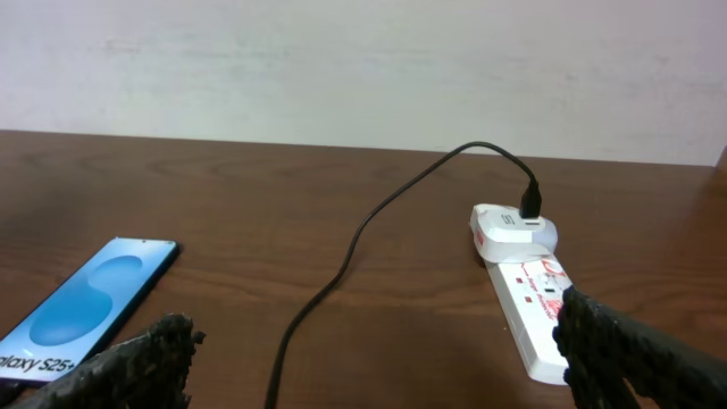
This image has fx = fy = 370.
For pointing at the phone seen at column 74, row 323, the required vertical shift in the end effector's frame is down.
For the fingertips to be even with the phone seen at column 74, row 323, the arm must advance 14.2 centimeters.
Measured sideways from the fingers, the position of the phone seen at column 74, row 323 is 21.9 centimeters left.
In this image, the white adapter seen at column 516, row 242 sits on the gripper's right.
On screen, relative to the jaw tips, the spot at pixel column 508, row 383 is lower.
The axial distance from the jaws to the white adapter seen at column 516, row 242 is 20.5 centimeters.
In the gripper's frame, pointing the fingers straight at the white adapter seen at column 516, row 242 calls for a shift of 13.4 centimeters right and 9.3 centimeters down.
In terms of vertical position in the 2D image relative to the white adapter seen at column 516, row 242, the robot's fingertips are further down.
